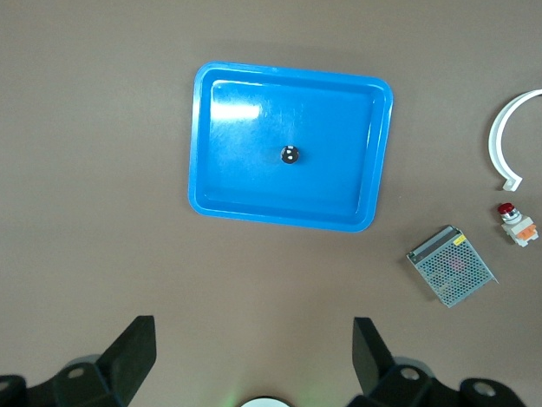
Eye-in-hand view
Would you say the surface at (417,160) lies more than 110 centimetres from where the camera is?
no
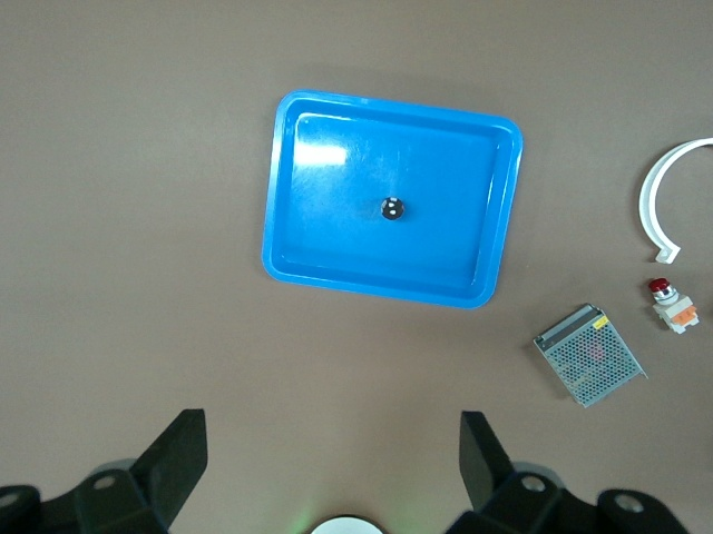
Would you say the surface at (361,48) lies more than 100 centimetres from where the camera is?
no
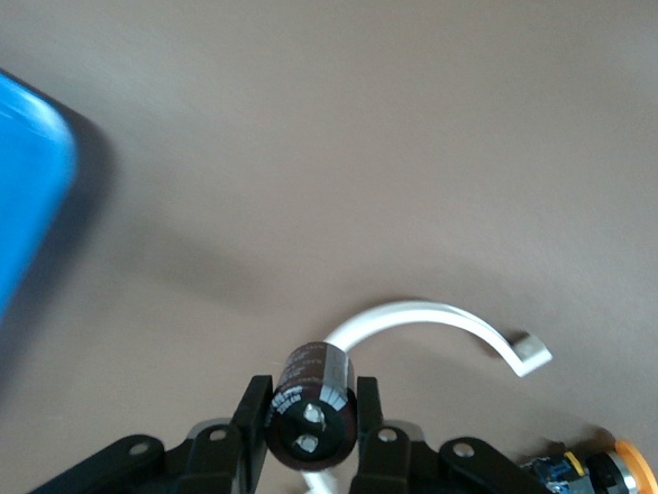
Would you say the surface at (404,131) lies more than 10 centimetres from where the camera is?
yes
